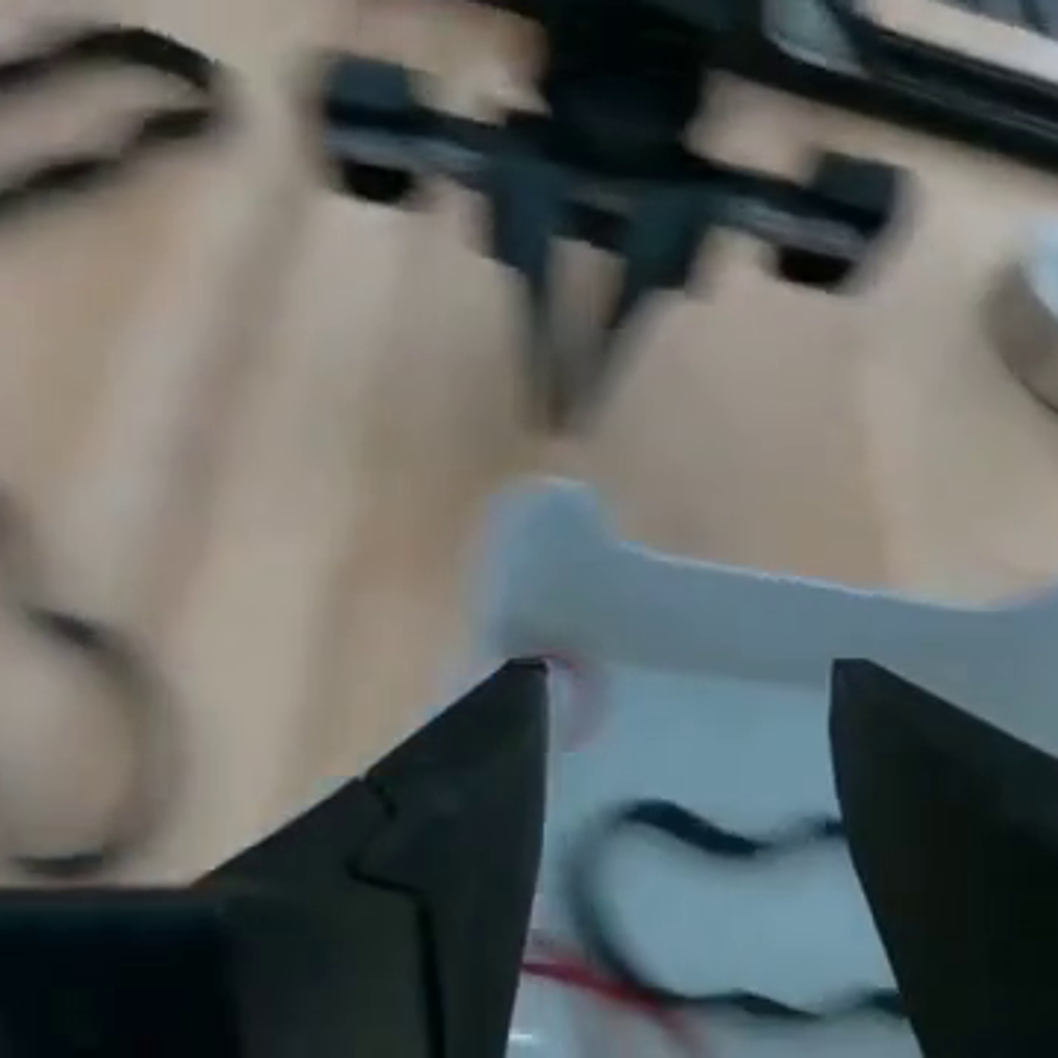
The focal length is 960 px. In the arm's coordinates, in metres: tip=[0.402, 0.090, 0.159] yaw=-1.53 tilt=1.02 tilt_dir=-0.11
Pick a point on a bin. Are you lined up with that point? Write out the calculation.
Bin: pixel (827, 630)
Spot straight below the gripper: (485, 980)
Offset right in the picture ≈ 0.085 m
Offset up in the picture ≈ 0.089 m
Picture right, in the arm's axes = (cos(yaw), sin(yaw)) = (cos(-1.53), sin(-1.53)) = (0.041, -0.999)
Picture up, in the arm's axes = (-sin(yaw), cos(yaw)) = (0.999, 0.041)
Move = offset right * picture right + offset up * picture up = 0.085 * (0.041, -0.999) + 0.089 * (0.999, 0.041) = (0.092, -0.081) m
Goal = tip + move = (0.402, 0.090) + (0.092, -0.081) = (0.494, 0.009) m
Length of the move = sqrt(0.092^2 + (-0.081)^2) = 0.123 m
Lined up (within 0.02 m)? 0.123 >= 0.02, so no
